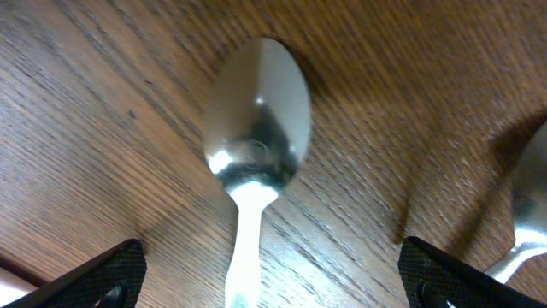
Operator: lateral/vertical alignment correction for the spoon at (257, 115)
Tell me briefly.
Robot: About 0.1 inches left and 1.9 inches up.
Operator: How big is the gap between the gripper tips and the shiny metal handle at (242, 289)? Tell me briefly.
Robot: Looks like 0.9 inches.
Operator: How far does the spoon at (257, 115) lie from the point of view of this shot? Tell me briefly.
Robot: About 3.0 inches from the camera.
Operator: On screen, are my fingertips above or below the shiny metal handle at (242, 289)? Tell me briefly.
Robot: The fingertips appear above the shiny metal handle at (242, 289) in the photo.
